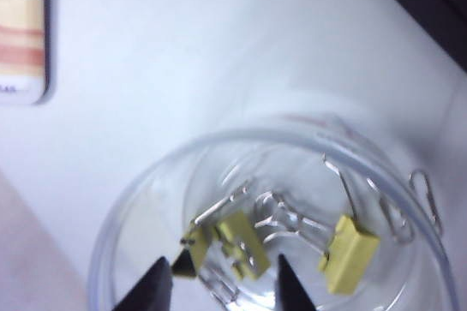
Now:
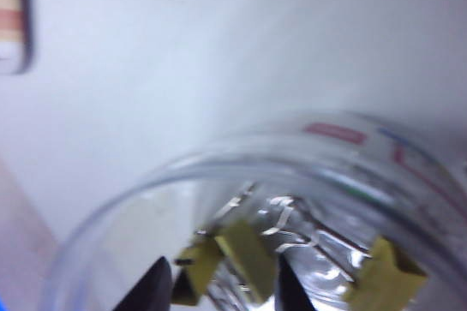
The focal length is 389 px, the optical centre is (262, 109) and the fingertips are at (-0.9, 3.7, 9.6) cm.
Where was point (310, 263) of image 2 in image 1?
[293, 246]
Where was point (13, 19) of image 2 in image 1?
[34, 56]
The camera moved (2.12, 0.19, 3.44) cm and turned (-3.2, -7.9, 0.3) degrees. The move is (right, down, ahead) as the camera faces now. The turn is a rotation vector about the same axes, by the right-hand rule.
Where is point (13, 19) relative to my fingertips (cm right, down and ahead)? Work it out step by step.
Match in image 1: (34, 56)
Lens distortion: small
Without the rotation = (34, 56) rotated by (3.2, 7.9, -0.3) degrees = (99, 39)
Disparity in x = 99 - 13 = 86 px
Pixels from centre = 99 - 262 = -163 px
Depth = (focal length * move right - pixels from centre * move ahead) / disparity = (389 * 2.12 - (-163) * 3.44) / 86 = (824.68 - (-560.72)) / 86 = 1385.4 / 86 = 16.1 cm
Right of the camera = (x - centre x) * depth / focal length = (13 - 262) * 16.1 / 389 = -10.3 cm
Down from the camera = (y - centre y) * depth / focal length = (19 - 109) * 16.1 / 389 = -3.7 cm
From the fingertips = (right, down, depth) - fingertips = (-10.3, -3.7, 16.1) - (-0.9, 3.7, 9.6) = (-9.4, -7.4, 6.5) cm
Would closing now pinch that exact spot? no
